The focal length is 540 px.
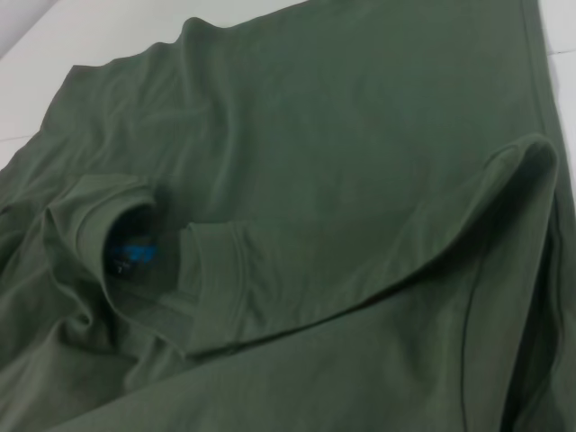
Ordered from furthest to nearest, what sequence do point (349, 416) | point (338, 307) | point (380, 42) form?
point (380, 42)
point (338, 307)
point (349, 416)

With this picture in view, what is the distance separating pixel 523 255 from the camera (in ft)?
0.797

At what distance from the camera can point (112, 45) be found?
0.686 meters

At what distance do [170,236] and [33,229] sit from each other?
0.142m

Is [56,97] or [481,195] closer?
[481,195]

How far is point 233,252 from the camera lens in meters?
0.330

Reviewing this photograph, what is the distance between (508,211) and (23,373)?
291 mm

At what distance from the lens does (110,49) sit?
0.679m

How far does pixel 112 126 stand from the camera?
53.3 centimetres

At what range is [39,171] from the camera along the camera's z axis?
533mm

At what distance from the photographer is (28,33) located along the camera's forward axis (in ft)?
2.933

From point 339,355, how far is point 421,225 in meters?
0.078

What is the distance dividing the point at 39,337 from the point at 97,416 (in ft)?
0.307

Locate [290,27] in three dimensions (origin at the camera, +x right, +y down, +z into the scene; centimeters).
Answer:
(-0.3, -17.7, 50.8)

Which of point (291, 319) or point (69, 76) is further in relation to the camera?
point (69, 76)

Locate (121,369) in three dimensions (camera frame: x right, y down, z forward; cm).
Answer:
(-9.3, 8.2, 29.8)

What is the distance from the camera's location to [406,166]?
316 millimetres

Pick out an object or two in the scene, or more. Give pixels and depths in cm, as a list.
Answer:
- shirt (342, 135): 36.3 cm
